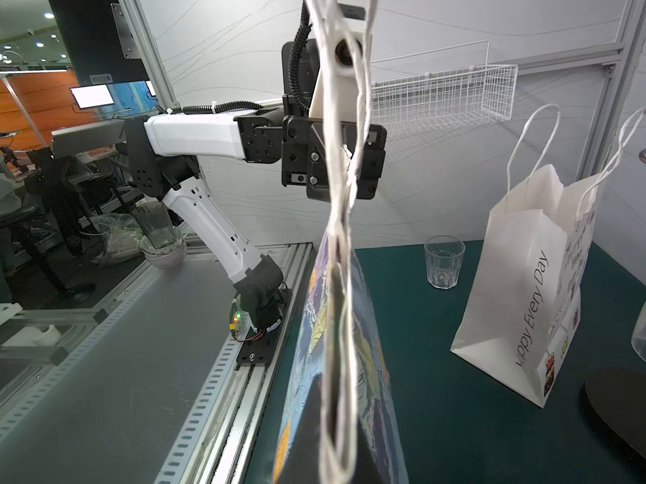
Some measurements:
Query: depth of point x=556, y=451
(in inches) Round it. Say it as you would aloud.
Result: Fourteen inches.
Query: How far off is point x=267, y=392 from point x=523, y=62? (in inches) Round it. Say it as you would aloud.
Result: Thirty-one inches.
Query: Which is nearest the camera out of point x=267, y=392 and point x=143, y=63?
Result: Point x=267, y=392.
